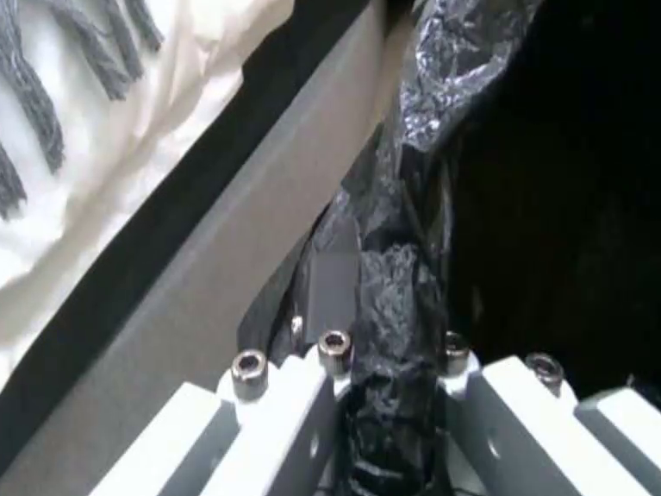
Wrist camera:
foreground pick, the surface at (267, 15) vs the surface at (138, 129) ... the surface at (138, 129)
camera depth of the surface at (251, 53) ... 22.2 inches
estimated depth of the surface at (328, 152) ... 29.1 inches
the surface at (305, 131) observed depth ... 26.6 inches
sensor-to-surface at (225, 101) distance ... 20.4 inches
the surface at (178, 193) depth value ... 19.3 inches
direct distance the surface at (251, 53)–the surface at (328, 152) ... 8.4 inches
